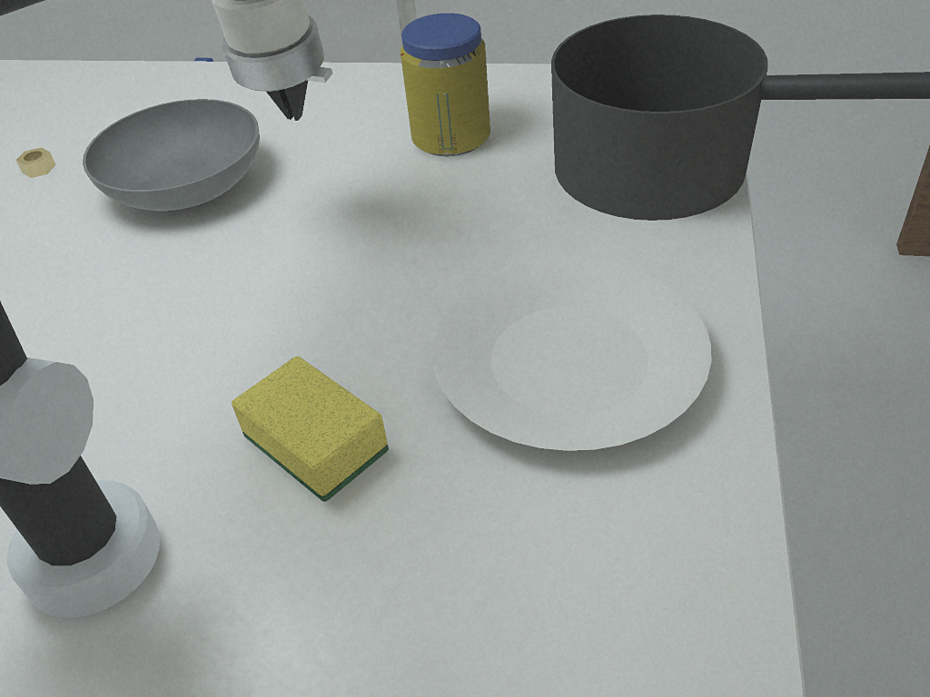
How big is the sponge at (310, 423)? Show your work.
Physical size ≈ 10.6 cm
Opposite edges: (259, 381), (364, 468)
Size in the image = √((364 − 259)² + (468 − 381)²) = 136 px
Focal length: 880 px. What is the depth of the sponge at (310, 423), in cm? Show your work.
Distance from the camera = focal length × physical size / size in the image = 880 × 10.6 / 136 = 68.6 cm
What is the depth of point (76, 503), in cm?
53.8
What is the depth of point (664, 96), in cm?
95.1
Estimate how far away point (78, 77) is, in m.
1.153
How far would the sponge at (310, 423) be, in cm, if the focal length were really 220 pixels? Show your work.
Distance from the camera = focal length × physical size / size in the image = 220 × 10.6 / 136 = 17.1 cm
